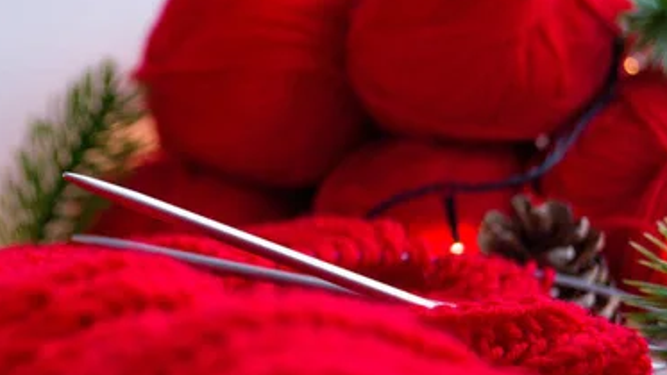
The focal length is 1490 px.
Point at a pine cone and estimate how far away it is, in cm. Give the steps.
Location: (553, 249)
Endpoints: (490, 211), (619, 300)
Apparent size = √((619 - 490)² + (300 - 211)²) = 157 px
Physical size ≈ 4.6 cm
Depth = focal length · physical size / apparent size = 1490 · 4.6 / 157 = 43.7 cm
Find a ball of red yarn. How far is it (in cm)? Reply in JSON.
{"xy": [487, 11], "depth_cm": 45.3}
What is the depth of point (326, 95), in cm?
51.6
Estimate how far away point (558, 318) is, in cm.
29.9
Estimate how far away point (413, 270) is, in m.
0.37
